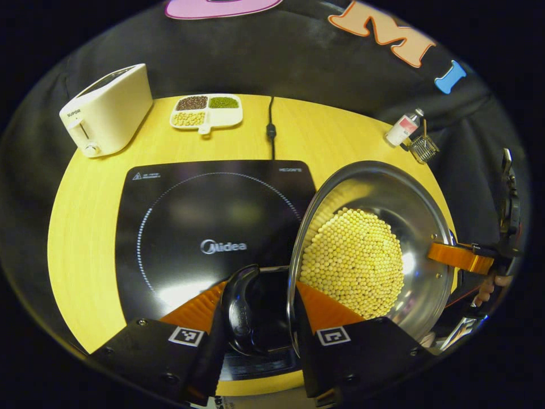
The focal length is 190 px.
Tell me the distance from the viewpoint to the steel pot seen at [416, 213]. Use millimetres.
Maybe 194 millimetres.
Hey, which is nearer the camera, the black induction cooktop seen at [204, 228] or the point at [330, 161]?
The closer one is the black induction cooktop seen at [204, 228].
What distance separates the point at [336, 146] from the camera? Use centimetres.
About 39.4 centimetres.
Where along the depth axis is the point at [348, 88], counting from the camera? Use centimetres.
I'd say 39.8 centimetres.
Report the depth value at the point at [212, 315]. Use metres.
About 0.083 metres.
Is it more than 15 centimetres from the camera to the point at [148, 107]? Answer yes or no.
yes
